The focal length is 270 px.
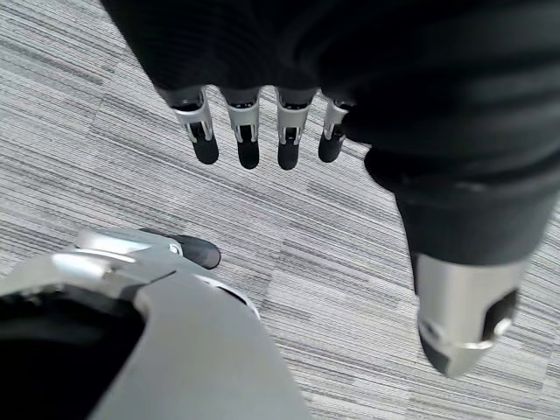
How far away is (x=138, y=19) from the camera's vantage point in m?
0.062

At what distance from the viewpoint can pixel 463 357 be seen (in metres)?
0.077

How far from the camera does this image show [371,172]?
63 millimetres

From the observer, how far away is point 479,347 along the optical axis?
0.074 m

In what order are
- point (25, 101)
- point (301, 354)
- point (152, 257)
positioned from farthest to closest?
point (301, 354), point (25, 101), point (152, 257)

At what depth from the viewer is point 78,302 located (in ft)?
0.365

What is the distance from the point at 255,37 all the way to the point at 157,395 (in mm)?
91

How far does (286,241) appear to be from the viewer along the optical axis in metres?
0.626

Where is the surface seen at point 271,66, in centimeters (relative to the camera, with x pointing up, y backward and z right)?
(4.2, -7.3, -0.4)

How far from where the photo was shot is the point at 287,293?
0.631 metres

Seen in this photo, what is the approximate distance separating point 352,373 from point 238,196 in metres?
0.514

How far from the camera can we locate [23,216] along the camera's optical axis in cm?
49.1

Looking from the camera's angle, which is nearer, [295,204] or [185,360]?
[185,360]

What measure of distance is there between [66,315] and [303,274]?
55.6 cm

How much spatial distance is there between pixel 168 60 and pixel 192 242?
51.2 centimetres

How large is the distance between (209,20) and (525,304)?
43.71 inches

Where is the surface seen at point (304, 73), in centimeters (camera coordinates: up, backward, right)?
(3.9, -7.0, 0.5)

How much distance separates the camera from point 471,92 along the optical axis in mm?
53

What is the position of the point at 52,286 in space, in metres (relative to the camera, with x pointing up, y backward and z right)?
(-0.026, -0.118, -0.100)

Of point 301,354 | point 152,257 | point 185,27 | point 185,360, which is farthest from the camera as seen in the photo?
point 301,354

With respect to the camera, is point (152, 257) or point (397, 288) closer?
point (152, 257)

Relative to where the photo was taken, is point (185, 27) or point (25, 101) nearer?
point (185, 27)

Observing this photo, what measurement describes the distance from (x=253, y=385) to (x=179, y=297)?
5.1cm
